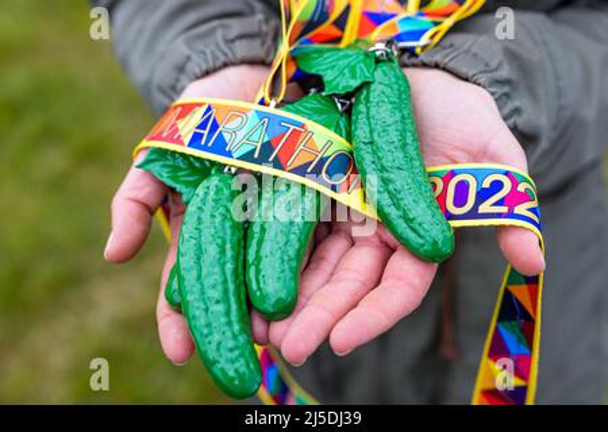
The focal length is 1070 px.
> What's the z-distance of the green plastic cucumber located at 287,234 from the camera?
42.6 cm.
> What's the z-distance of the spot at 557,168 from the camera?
48.8 cm.
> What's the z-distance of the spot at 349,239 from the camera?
44.3 cm.
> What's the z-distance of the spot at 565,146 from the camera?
48.0 cm.
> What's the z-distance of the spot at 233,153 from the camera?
44.0 cm.
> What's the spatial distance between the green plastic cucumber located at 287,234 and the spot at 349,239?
3.1 cm.
